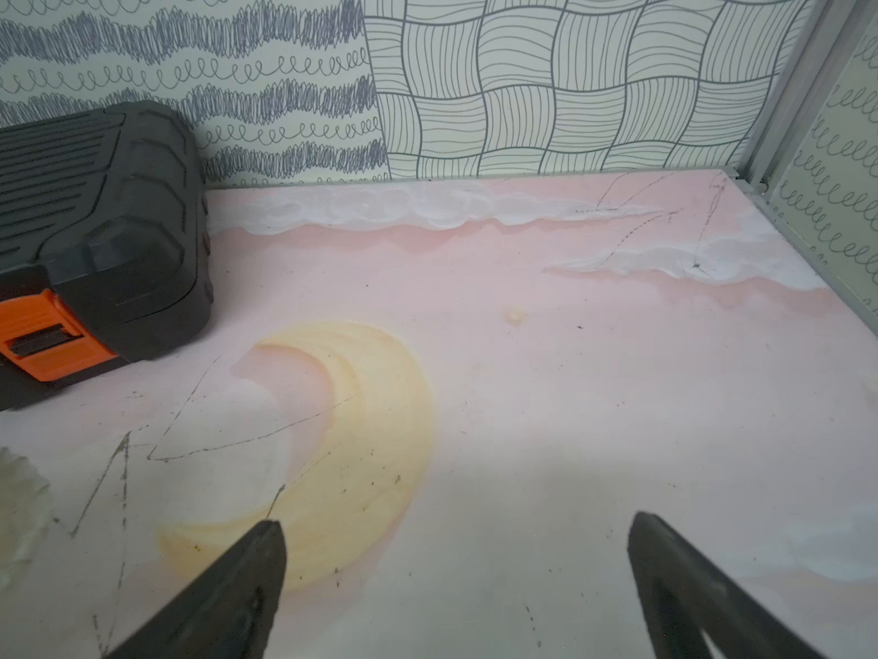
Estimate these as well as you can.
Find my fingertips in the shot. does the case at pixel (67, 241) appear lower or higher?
Higher
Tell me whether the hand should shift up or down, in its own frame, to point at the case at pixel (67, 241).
Up
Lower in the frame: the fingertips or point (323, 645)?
Point (323, 645)
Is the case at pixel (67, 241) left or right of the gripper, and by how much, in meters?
Left 0.208m
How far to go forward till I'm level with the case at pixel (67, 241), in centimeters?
Roughly 13.3cm
